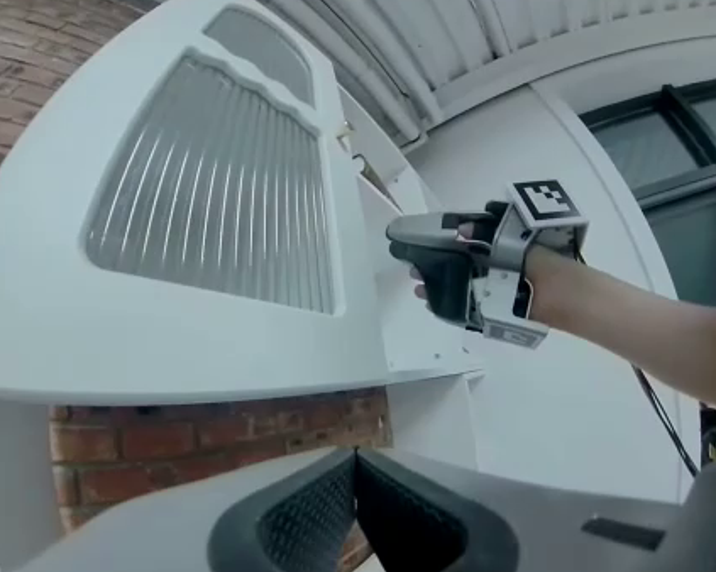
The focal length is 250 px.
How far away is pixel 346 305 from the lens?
0.733 ft

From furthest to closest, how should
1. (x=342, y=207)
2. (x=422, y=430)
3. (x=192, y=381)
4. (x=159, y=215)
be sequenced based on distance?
(x=422, y=430) > (x=342, y=207) > (x=159, y=215) > (x=192, y=381)

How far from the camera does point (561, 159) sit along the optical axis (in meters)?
1.027

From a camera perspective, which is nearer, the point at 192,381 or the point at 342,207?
the point at 192,381

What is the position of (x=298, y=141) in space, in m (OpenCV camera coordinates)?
(-0.066, -0.167, 0.274)

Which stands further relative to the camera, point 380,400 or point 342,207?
point 380,400

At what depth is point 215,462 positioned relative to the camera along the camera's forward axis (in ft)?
1.067

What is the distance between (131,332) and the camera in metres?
0.088

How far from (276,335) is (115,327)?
90mm

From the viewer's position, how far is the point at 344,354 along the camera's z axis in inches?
7.83

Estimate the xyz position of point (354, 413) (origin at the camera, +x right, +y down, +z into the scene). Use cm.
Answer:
(-0.8, 34.8, 64.0)

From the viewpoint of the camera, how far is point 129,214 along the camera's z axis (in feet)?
0.362

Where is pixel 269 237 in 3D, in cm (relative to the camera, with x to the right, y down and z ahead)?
(-6.8, -3.9, 19.4)

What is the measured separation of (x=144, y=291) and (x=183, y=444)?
35.7 centimetres

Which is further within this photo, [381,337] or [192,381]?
[381,337]

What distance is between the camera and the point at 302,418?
1.648 feet

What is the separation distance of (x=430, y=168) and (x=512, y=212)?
4.714ft

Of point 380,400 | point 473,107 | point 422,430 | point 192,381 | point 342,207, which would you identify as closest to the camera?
point 192,381

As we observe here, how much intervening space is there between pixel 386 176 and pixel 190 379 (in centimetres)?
82.5

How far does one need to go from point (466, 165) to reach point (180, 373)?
5.200ft

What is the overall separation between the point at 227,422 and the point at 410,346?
0.456m

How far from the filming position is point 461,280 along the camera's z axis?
263mm

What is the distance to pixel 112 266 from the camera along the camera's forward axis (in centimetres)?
9.5
